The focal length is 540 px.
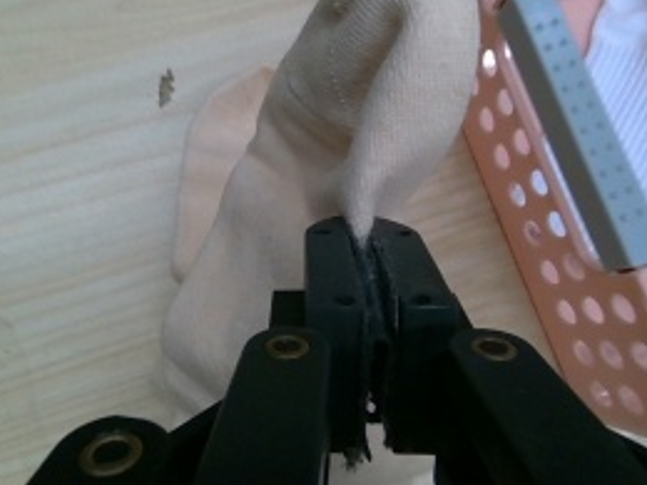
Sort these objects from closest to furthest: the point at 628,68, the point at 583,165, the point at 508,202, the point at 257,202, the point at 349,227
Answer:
the point at 349,227, the point at 583,165, the point at 257,202, the point at 508,202, the point at 628,68

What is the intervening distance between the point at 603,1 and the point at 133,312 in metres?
0.240

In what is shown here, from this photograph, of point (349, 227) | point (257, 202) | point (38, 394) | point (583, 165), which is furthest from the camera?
point (38, 394)

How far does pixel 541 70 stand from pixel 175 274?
0.451ft

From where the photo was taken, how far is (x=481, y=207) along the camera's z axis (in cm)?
22.1

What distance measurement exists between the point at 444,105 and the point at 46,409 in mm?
166

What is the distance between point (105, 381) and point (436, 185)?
146mm

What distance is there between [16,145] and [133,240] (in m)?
0.057

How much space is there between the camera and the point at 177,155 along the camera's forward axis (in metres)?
0.207

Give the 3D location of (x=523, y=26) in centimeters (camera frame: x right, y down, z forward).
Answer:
(5.3, -5.7, 14.2)

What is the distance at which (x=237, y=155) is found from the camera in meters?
0.206

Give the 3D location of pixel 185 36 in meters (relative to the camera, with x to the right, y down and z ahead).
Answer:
(-0.056, -0.083, 0.216)

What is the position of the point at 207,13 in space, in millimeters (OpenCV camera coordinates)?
(-47, -94, 219)

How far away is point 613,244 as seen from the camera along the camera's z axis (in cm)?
13.7

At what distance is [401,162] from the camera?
11.2 cm

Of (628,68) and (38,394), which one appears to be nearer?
(38,394)

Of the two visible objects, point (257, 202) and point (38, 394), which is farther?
point (38, 394)

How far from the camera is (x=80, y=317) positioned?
192mm

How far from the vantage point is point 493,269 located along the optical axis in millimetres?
217

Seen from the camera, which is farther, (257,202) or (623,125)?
(623,125)

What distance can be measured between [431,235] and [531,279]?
41 millimetres

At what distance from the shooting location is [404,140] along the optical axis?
108mm

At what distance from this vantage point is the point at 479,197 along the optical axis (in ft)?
0.727
